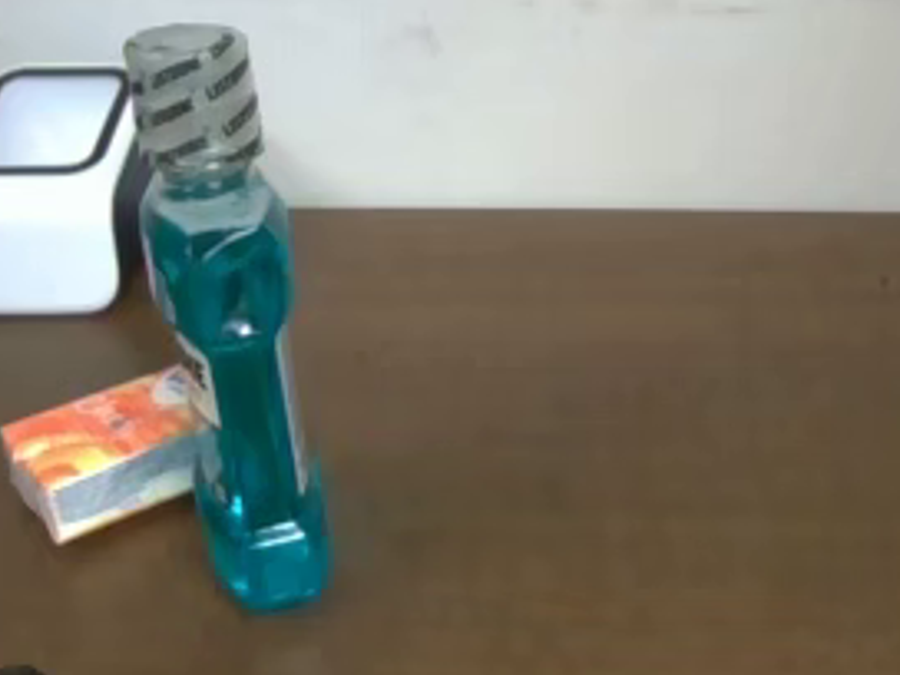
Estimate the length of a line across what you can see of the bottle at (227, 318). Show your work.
Actual size ≈ 17.7 cm
Edge pixels: (190, 26), (265, 610)
Apparent size = √((265 - 190)² + (610 - 26)²) = 589 px
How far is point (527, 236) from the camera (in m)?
0.596
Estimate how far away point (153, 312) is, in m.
0.516
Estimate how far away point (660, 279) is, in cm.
55.0
